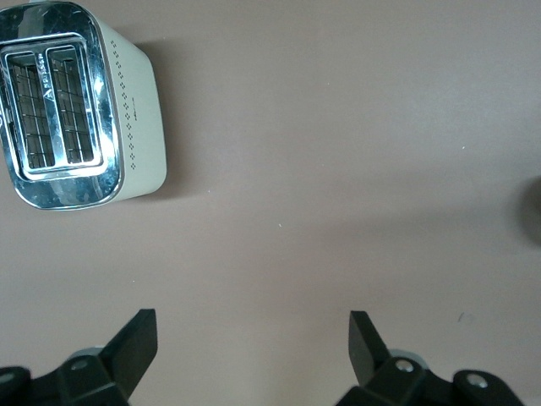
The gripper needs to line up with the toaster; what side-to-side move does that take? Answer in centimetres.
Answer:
left: 24.9 cm
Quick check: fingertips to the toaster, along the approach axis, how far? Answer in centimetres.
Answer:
28.7 cm
